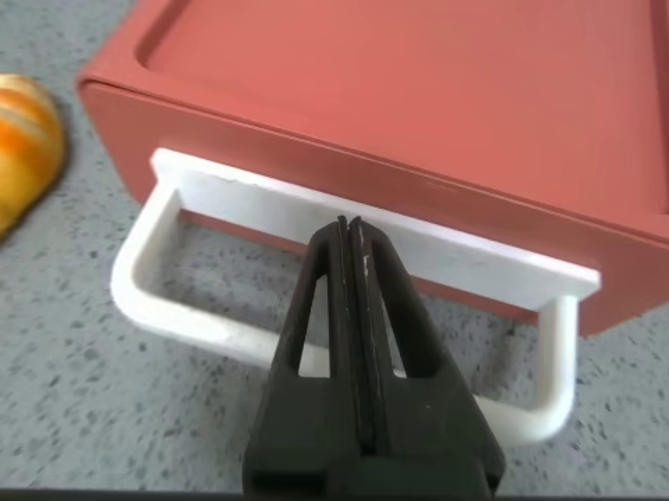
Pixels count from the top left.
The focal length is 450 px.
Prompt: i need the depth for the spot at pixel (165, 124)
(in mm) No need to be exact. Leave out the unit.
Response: 136

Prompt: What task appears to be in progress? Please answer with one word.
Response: Pulling

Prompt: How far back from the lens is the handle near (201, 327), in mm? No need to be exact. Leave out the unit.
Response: 135

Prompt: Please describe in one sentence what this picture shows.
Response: A black gripper is positioned over the white handle of a red, box-like object resting on a speckled grey surface, with part of an orange and yellow object visible at the left edge.

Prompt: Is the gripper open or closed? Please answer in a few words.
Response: It appears closed.

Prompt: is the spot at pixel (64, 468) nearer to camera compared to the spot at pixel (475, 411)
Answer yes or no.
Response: No

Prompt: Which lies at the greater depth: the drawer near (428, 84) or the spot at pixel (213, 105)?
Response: drawer near (428, 84)

